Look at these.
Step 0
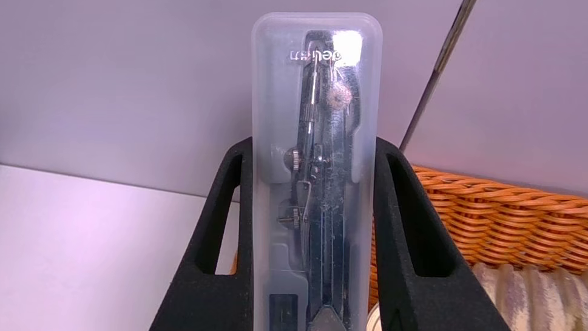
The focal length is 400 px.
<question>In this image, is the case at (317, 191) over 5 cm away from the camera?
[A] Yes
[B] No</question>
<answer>[A]</answer>
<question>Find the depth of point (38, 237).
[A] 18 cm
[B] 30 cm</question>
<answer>[B]</answer>
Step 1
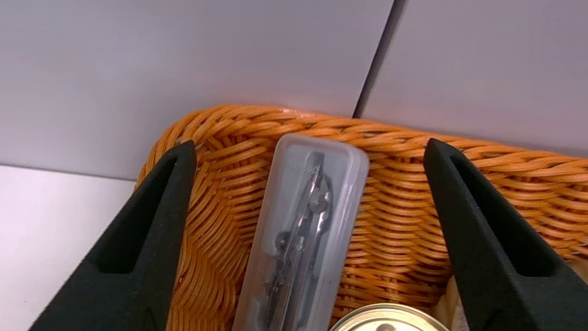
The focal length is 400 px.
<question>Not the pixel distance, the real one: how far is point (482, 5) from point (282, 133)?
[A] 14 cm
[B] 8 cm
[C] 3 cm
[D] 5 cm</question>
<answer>[B]</answer>
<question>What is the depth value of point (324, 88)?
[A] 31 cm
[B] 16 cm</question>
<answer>[B]</answer>
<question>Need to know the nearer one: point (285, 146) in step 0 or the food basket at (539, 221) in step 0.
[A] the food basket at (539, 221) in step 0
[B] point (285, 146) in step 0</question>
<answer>[B]</answer>
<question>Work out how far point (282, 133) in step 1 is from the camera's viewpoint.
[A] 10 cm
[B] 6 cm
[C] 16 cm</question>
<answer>[C]</answer>
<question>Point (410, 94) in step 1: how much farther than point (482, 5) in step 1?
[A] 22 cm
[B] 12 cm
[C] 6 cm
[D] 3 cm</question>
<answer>[D]</answer>
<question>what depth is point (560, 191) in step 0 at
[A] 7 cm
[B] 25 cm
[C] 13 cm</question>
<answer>[B]</answer>
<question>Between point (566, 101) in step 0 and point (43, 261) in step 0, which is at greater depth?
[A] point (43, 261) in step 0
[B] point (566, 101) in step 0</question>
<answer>[A]</answer>
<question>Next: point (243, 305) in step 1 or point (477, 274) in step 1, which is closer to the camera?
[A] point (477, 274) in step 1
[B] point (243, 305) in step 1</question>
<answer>[A]</answer>
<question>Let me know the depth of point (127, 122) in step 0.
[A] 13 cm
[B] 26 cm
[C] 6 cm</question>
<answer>[B]</answer>
